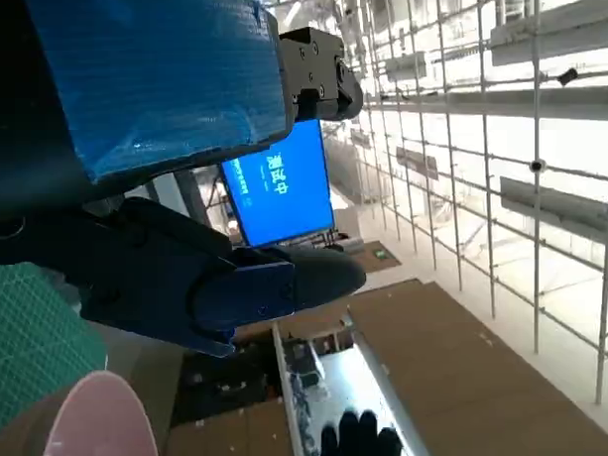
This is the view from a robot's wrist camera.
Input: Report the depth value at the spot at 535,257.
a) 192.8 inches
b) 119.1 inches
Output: b
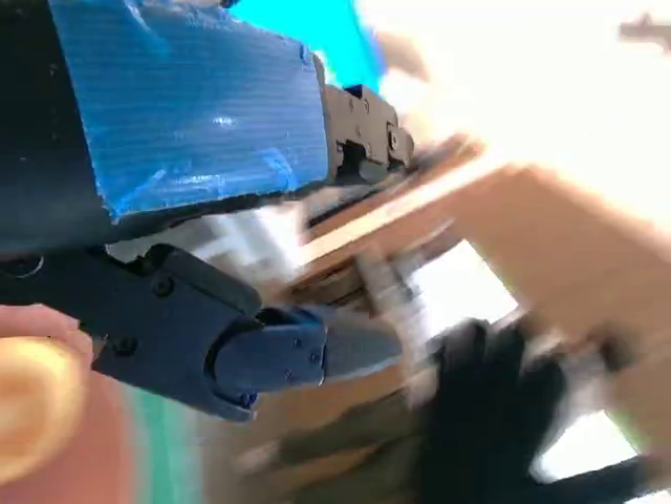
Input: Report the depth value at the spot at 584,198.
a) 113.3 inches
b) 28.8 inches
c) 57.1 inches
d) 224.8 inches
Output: a
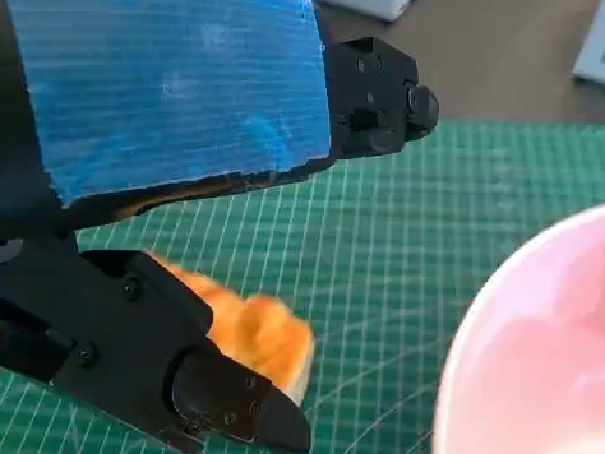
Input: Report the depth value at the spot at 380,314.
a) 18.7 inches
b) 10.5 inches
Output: b
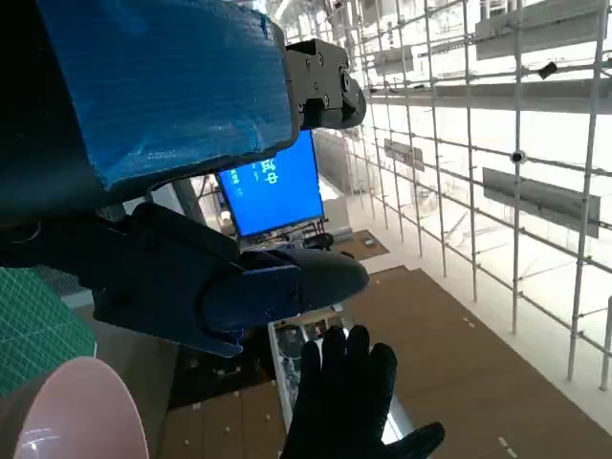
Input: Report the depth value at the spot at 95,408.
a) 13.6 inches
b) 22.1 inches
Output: a
